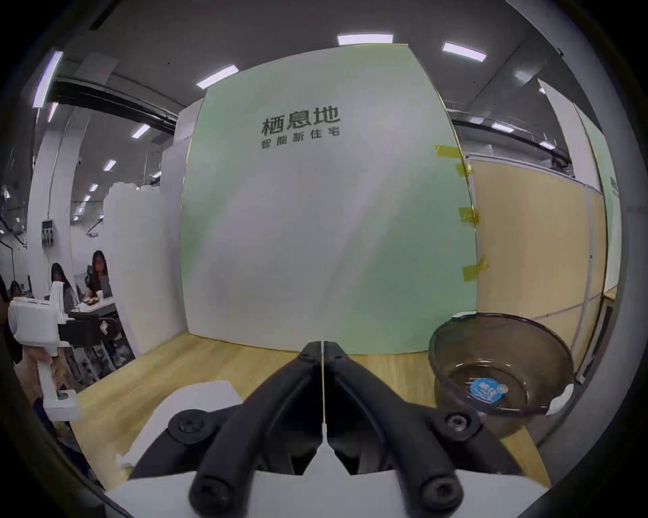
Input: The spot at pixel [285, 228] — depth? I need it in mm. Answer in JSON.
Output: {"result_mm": 611}
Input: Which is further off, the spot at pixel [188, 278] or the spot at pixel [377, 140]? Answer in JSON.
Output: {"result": "spot at pixel [188, 278]"}
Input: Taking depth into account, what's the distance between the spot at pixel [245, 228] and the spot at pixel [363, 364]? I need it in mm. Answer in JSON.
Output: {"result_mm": 595}
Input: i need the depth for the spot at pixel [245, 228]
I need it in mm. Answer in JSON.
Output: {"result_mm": 636}
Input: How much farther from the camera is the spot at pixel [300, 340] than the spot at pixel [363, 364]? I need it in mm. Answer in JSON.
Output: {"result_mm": 86}
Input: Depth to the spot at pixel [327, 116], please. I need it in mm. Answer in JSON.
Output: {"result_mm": 584}
